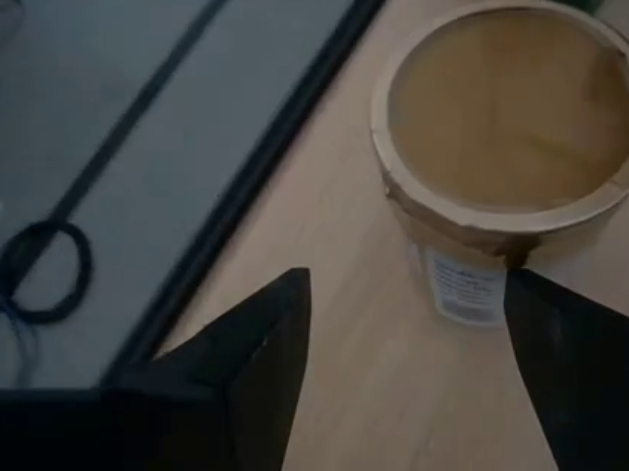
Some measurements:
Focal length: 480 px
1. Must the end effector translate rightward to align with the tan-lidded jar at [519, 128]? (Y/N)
Y
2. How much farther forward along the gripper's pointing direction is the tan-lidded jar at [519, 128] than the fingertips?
I'd say 0.8 cm.
